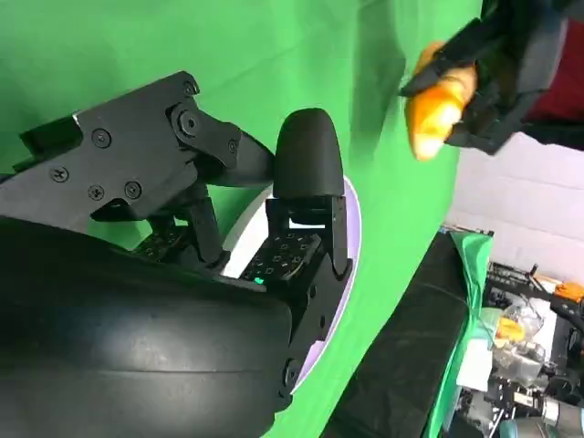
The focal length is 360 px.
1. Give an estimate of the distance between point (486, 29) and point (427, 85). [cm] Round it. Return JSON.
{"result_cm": 6}
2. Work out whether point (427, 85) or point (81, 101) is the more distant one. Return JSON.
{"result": "point (427, 85)"}
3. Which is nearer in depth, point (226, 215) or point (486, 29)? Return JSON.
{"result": "point (226, 215)"}
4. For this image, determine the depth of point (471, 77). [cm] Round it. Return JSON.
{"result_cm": 31}
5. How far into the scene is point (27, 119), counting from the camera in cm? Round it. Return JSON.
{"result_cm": 14}
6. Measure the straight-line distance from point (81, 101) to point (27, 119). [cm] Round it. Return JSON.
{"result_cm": 2}
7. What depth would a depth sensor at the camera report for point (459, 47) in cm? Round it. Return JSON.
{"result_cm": 29}
